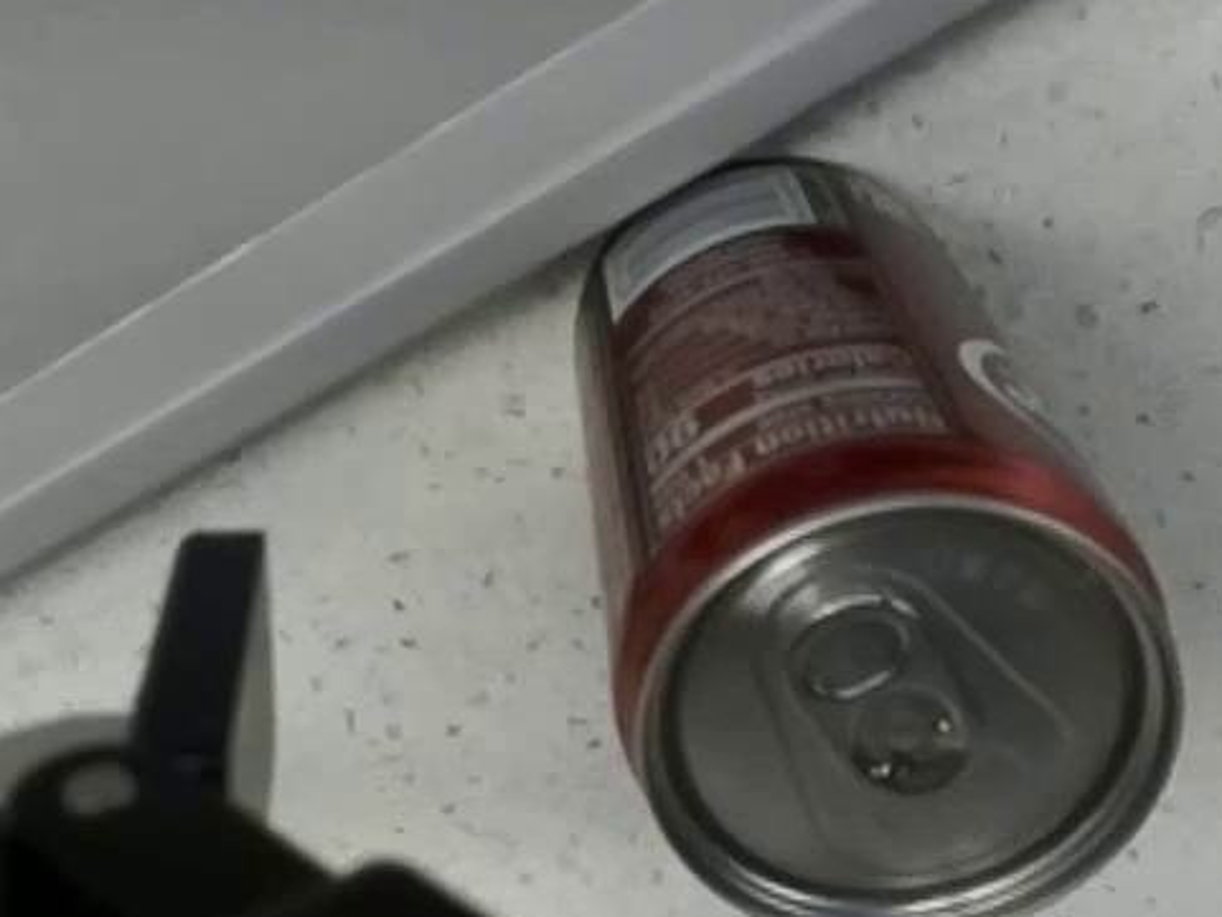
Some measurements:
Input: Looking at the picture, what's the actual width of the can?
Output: 52 mm
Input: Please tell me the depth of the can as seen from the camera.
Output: 184 mm
